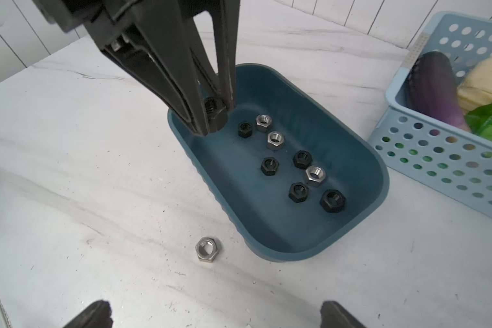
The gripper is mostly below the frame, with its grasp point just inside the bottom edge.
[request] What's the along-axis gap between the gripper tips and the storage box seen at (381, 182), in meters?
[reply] ~0.131 meters
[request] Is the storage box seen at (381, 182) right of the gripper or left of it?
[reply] right
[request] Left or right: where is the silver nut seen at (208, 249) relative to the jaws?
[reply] left
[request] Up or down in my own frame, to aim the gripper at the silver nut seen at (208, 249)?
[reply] down
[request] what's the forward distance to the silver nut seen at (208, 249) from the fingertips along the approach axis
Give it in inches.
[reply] ~5.4 inches
